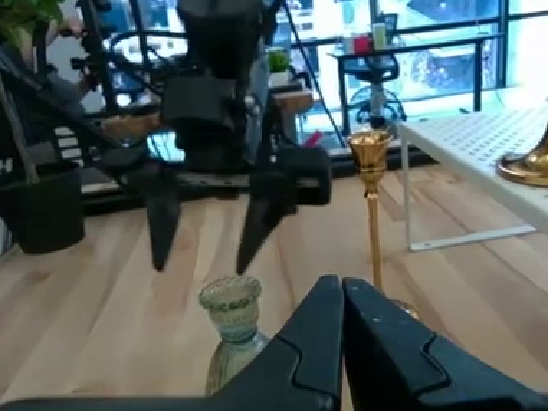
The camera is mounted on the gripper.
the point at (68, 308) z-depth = 19.1 inches
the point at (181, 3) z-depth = 13.9 inches
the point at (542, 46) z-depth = 140.0 inches
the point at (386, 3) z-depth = 136.1 inches
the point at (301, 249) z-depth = 21.1 inches
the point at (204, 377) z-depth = 13.9 inches
